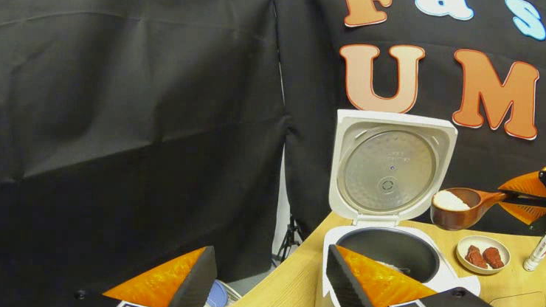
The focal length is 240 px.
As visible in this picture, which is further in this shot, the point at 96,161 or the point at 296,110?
the point at 296,110

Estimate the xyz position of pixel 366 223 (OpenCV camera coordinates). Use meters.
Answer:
(0.199, 0.169, 0.453)

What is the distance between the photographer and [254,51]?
0.857m

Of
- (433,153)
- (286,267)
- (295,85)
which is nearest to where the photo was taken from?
(433,153)

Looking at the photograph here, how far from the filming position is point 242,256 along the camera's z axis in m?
1.042

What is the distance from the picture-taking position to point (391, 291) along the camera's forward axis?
82 mm

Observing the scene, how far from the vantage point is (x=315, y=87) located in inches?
39.17

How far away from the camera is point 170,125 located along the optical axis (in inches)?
22.39

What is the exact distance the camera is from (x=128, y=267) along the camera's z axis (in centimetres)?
48.6

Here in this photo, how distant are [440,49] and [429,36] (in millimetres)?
67

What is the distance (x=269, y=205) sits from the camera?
3.748 ft

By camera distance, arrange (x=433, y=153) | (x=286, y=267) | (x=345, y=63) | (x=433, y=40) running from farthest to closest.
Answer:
(x=345, y=63), (x=433, y=40), (x=286, y=267), (x=433, y=153)

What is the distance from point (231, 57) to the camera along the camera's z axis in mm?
748

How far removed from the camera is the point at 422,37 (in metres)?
0.630

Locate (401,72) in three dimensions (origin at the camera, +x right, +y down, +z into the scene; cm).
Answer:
(46.8, -33.6, 72.6)

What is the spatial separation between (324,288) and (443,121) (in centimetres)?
38.1

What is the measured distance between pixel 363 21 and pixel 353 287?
1010 millimetres

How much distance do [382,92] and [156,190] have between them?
0.843 meters

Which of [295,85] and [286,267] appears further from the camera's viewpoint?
[295,85]

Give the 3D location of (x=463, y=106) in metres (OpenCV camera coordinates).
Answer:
(0.648, -0.184, 0.594)

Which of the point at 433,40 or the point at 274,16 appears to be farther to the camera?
the point at 274,16

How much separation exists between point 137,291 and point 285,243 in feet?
4.462

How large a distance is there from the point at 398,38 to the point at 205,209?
98.0cm
